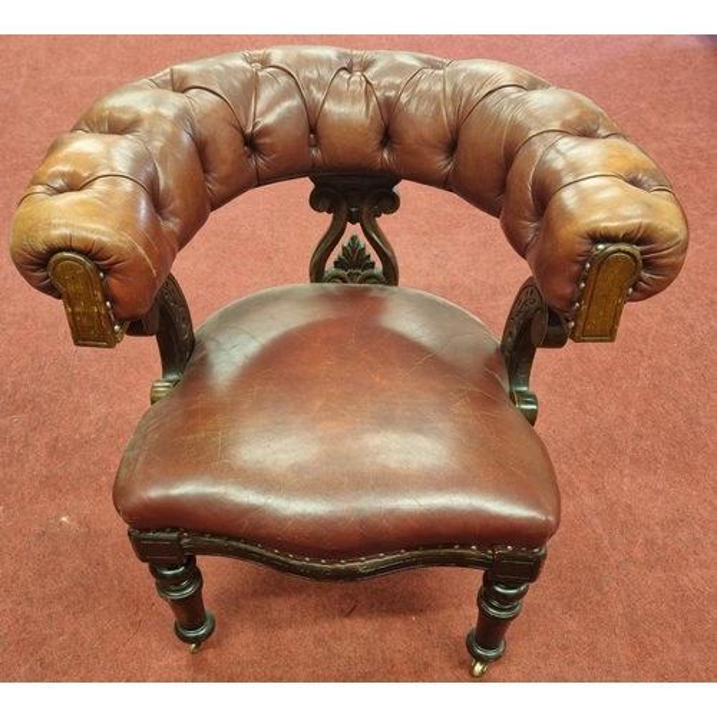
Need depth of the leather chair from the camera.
1.40 meters
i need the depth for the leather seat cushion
1.29 meters
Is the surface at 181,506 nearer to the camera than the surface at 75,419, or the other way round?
the surface at 181,506
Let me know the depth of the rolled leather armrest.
1.39 meters
